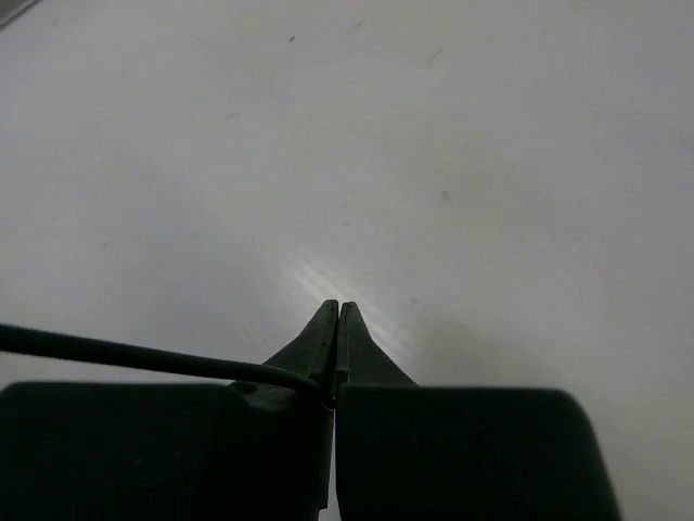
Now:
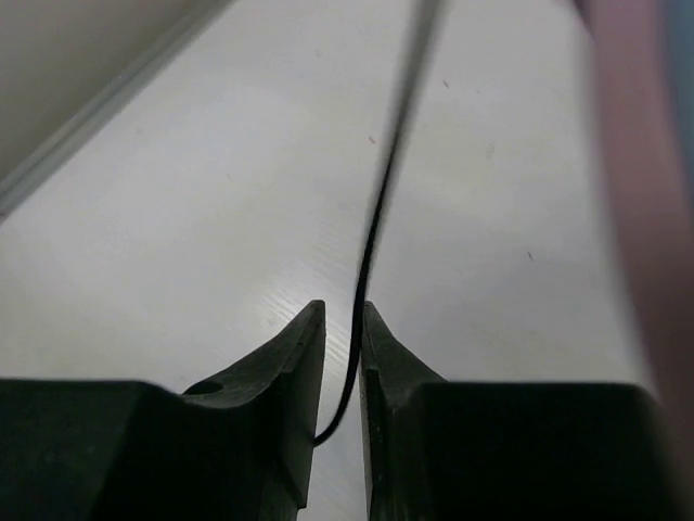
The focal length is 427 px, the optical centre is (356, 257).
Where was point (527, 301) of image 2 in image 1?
[435, 257]
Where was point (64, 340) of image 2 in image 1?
out of view
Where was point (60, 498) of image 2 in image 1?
on the gripper
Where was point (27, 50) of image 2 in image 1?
out of view
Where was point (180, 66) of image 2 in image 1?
out of view
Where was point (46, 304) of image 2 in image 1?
out of view
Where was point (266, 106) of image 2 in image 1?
out of view
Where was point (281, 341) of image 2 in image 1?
on the gripper
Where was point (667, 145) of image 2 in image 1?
out of view
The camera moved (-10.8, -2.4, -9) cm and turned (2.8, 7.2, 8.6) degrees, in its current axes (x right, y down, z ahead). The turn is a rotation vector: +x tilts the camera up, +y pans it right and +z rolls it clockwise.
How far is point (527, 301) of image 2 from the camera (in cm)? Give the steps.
Same point in image 1: (435, 257)
Lens distortion: small
With the camera's turn undone = (435, 257) rotated by (-2.8, -7.2, -8.6) degrees = (381, 270)
Shift in x = 381 - 527 = -146 px
Pixels from centre = 381 - 356 = 25 px
Depth = (focal length × move right - pixels from centre × move ahead) / shift = (427 × (-10.8) - 25 × (-9)) / (-146) = (-4611.6 - (-225)) / (-146) = -4386.6 / (-146) = 30.0 cm
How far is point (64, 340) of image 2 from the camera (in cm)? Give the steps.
Same point in image 1: out of view, so can't triangulate
Depth ≈ 34.2 cm
